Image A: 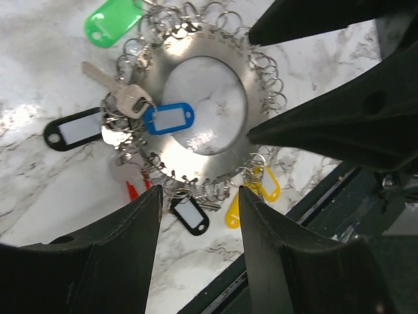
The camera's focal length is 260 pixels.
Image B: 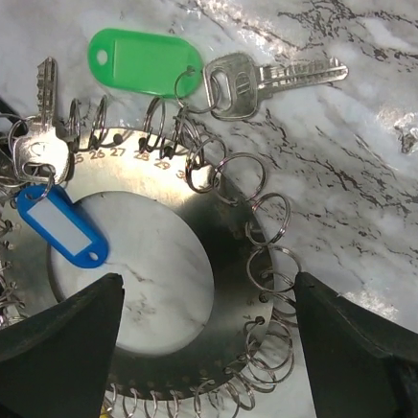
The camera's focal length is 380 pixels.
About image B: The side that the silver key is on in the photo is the left.
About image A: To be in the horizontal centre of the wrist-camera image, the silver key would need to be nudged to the right.
